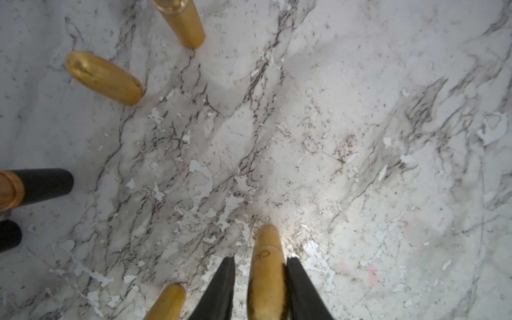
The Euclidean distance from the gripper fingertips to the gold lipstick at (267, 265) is 1.2 cm.
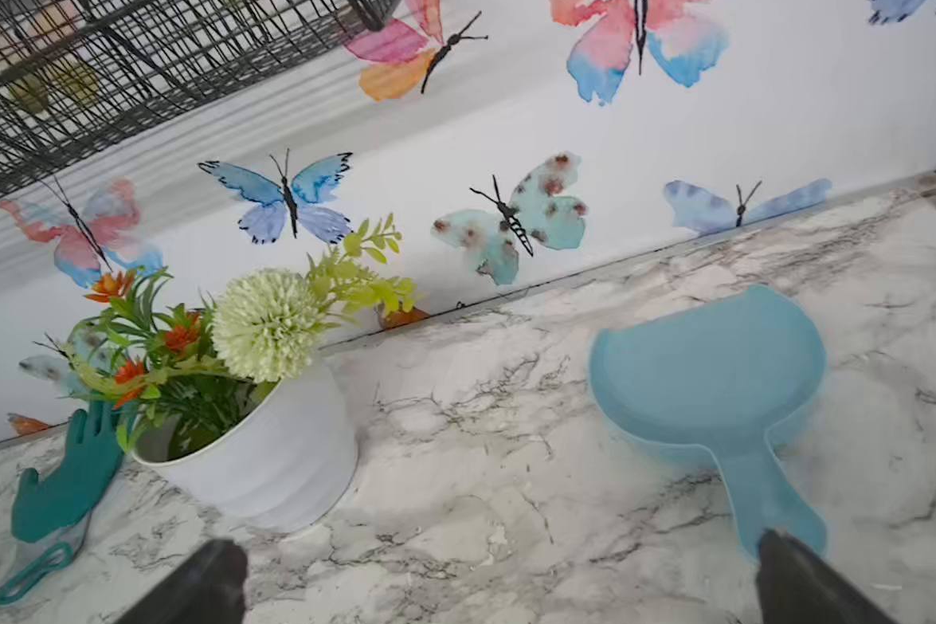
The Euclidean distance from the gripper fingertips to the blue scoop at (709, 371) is 29.7 cm.
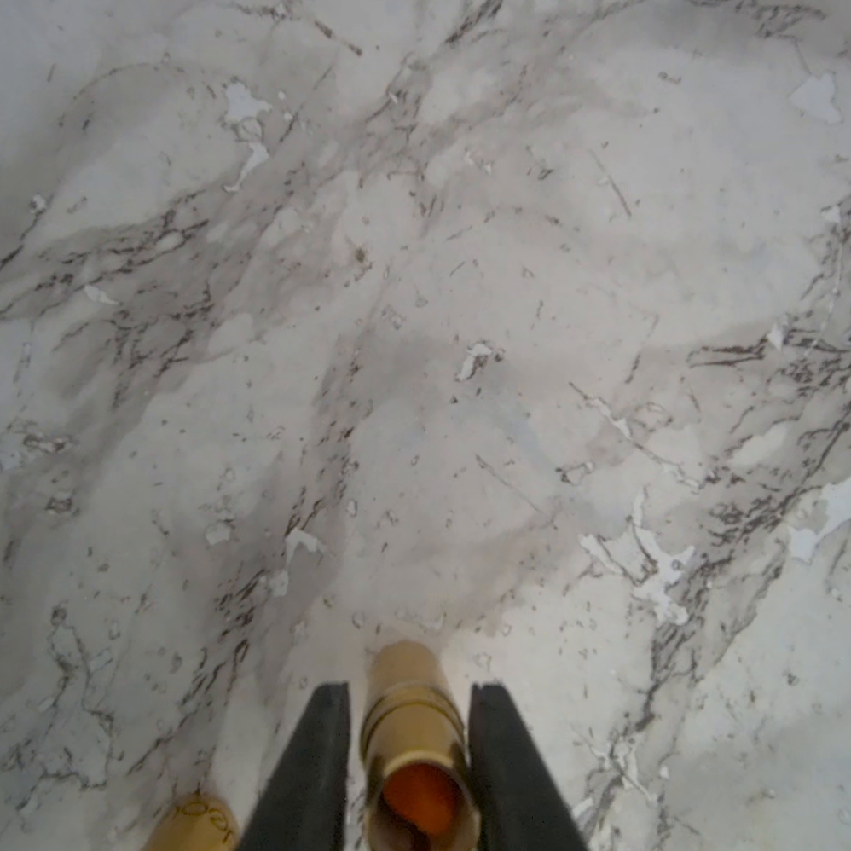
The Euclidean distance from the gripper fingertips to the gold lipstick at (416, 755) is 1.7 cm.
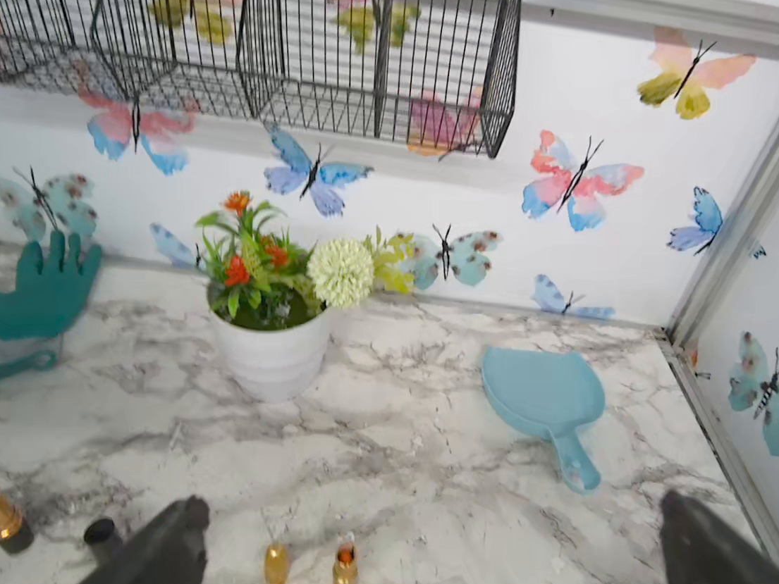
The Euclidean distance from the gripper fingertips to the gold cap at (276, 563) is 34.0 cm.
